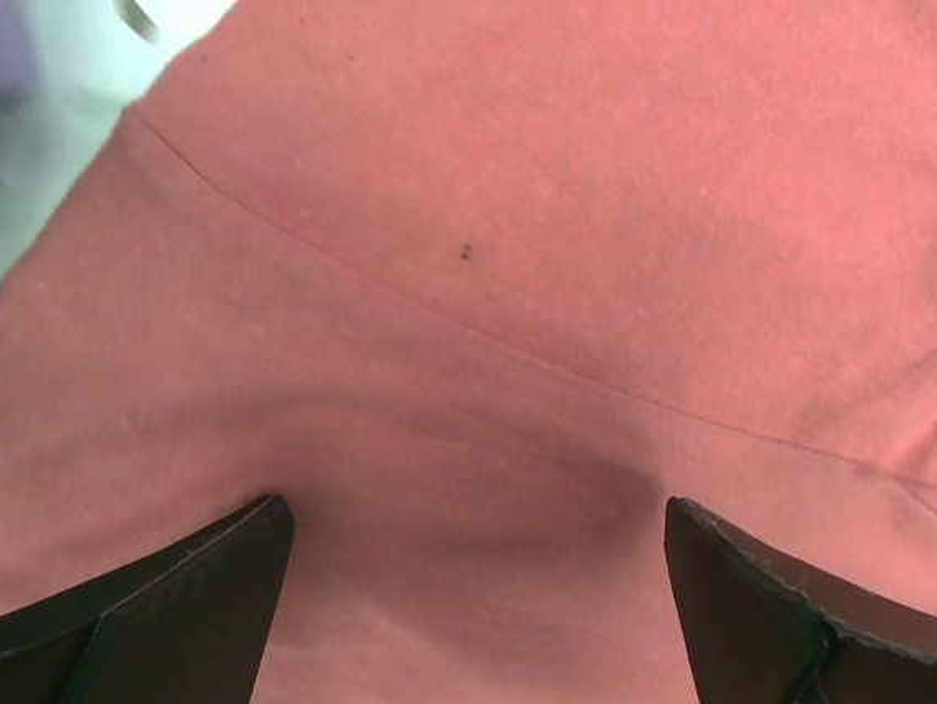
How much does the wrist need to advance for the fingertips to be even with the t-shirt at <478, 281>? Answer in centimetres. 3.6 cm
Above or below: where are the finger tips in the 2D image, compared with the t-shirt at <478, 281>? below
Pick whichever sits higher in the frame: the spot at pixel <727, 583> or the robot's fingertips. the robot's fingertips
